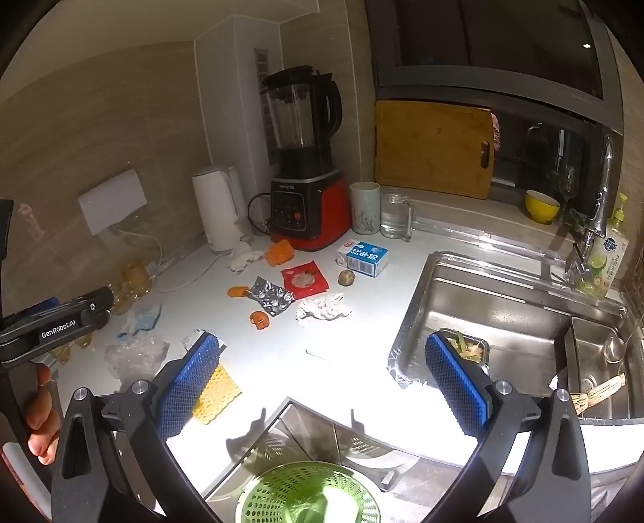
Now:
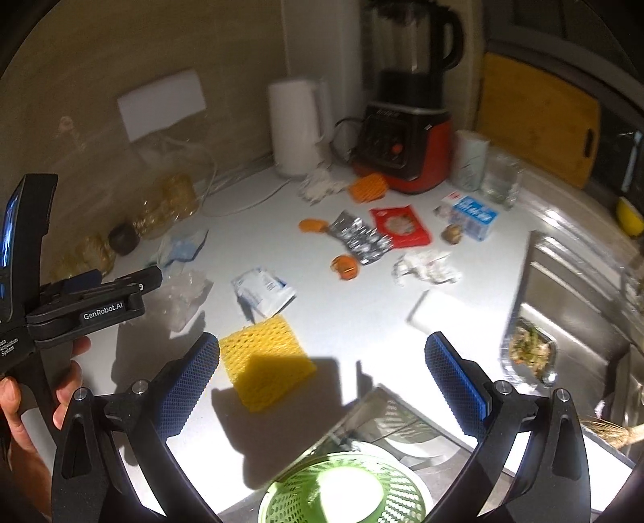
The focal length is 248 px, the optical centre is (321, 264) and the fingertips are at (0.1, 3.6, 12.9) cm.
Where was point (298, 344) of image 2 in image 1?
[229, 377]
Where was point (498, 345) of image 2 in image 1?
[387, 357]
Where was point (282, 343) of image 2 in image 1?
[218, 378]
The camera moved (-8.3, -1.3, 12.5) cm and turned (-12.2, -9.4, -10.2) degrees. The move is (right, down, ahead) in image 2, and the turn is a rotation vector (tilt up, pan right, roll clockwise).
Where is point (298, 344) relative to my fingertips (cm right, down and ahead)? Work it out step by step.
In image 1: (229, 377)
Lens distortion: too large to triangulate
Depth by eye ≈ 26.8 cm
Right of the camera ≈ -2.6 cm
Down from the camera ≈ 9.0 cm
Offset = (right, down, depth) - fingertips = (-2.6, 9.0, 26.8) - (0.1, 3.6, 12.9) = (-2.7, 5.4, 13.9) cm
Would closing now pinch that exact spot? no
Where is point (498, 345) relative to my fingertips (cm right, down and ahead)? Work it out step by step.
In image 1: (387, 357)
Lens distortion: too large to triangulate
Depth by eye ≈ 24.7 cm
Right of the camera ≈ 22.8 cm
Down from the camera ≈ 10.5 cm
Offset = (right, down, depth) - fingertips = (22.8, 10.5, 24.7) - (0.1, 3.6, 12.9) = (22.7, 6.9, 11.8) cm
Would closing now pinch that exact spot? no
